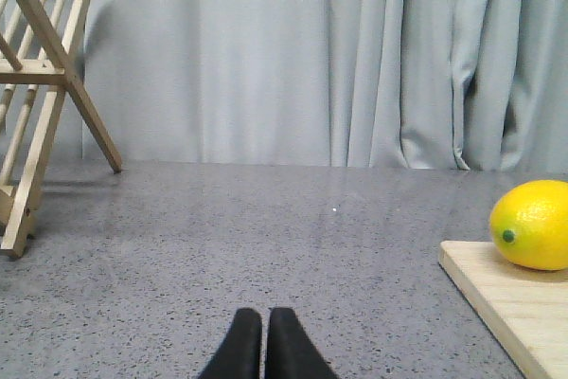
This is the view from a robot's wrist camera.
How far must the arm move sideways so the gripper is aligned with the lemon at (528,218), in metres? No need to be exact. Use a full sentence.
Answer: Compared with the fingertips, the lemon at (528,218) sits off to the side by 0.18 metres to the right.
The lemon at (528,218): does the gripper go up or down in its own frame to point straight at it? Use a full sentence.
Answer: For pointing at the lemon at (528,218), the required vertical shift in gripper coordinates is down.
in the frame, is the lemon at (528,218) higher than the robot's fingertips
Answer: Yes.
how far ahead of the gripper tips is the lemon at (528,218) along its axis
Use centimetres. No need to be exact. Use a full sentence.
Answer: Counting only the direction the gripper points, the lemon at (528,218) is ahead of the jaw tips by 19 centimetres.
